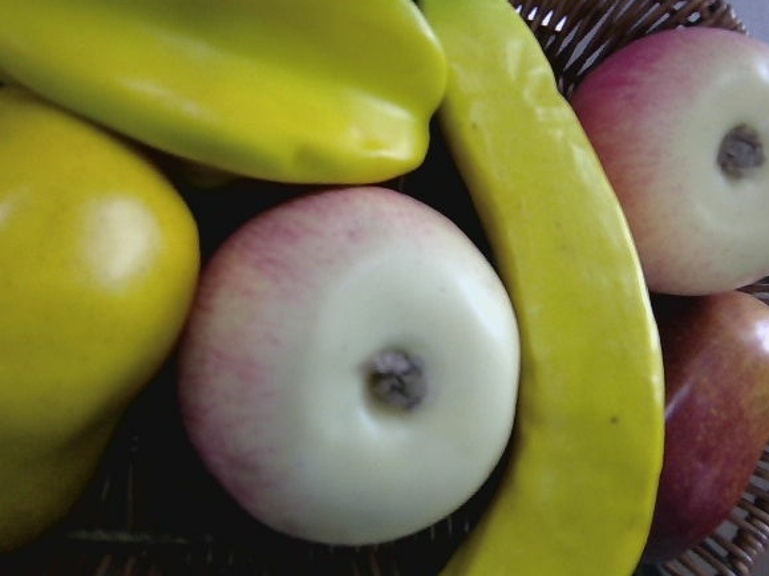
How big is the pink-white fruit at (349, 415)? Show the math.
Physical size ≈ 7.3 cm
Edges: (349, 187), (349, 543)
Apparent size = 543 - 187 = 356 px
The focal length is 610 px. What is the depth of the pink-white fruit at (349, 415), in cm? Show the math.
Depth = focal length · physical size / apparent size = 610 · 7.3 / 356 = 12.5 cm
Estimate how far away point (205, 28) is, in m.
0.116
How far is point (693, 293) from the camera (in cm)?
18.4
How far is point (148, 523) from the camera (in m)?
0.162
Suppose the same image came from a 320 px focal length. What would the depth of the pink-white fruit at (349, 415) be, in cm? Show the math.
Depth = focal length · physical size / apparent size = 320 · 7.3 / 356 = 6.6 cm
